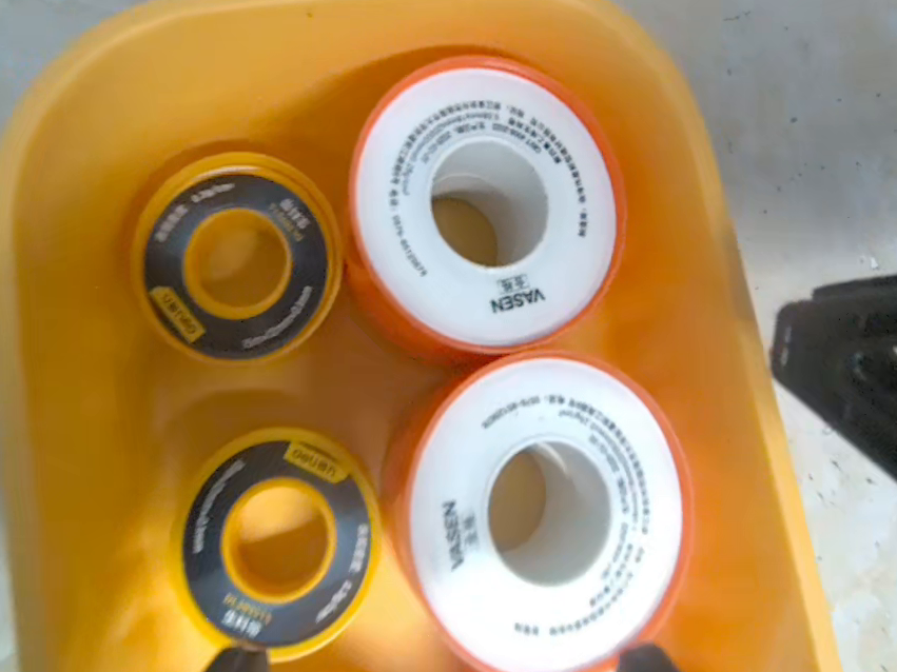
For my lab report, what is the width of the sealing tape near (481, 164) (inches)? 2.7
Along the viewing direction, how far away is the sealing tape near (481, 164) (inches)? 7.3
